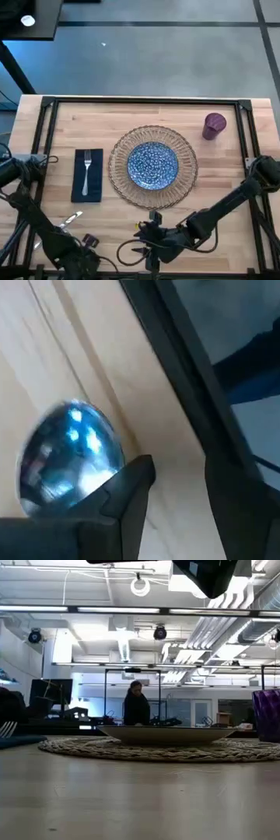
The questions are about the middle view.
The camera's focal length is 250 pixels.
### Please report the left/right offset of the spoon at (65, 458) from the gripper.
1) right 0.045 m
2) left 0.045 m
2

